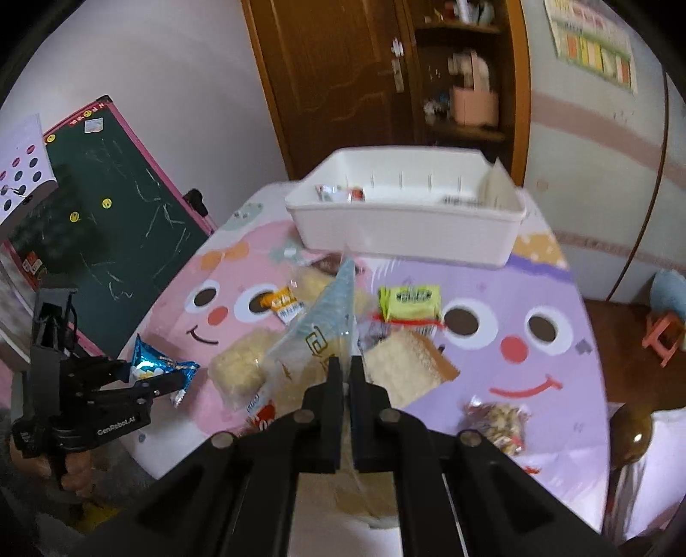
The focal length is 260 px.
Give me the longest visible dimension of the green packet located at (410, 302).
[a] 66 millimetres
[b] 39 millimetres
a

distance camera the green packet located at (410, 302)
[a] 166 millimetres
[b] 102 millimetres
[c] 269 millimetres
c

